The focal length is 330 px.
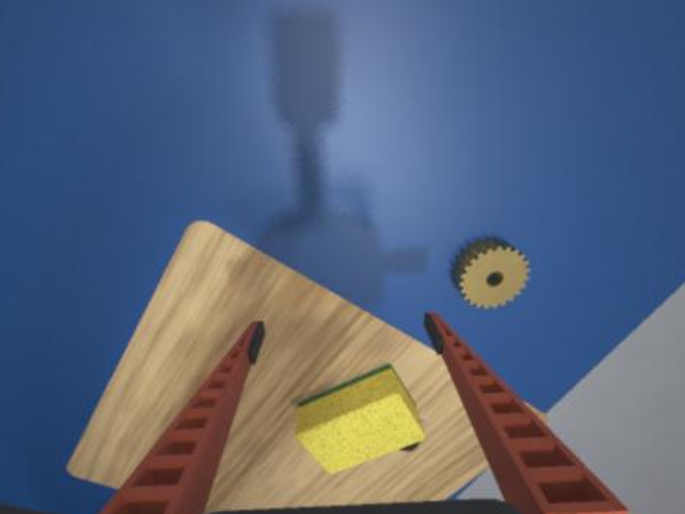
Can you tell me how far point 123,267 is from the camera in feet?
0.842

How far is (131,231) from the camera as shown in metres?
0.246

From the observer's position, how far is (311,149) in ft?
0.753

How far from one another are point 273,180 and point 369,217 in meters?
0.075

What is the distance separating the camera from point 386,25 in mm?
205

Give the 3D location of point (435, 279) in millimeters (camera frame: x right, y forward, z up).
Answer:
(77, 276, -21)

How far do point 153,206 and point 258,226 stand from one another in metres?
0.076

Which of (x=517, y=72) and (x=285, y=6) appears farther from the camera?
(x=517, y=72)

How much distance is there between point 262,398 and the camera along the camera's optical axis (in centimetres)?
32.0

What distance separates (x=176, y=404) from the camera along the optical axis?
0.317 metres

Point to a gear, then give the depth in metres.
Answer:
(488, 261), 0.247 metres

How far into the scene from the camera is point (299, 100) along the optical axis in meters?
0.218

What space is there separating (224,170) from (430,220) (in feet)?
0.512

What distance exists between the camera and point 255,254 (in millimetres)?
257

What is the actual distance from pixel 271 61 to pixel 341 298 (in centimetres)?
17.6

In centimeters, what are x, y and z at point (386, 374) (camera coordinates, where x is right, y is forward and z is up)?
(4.0, 29.7, -11.2)

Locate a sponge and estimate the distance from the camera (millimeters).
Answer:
(358, 420), 283 millimeters
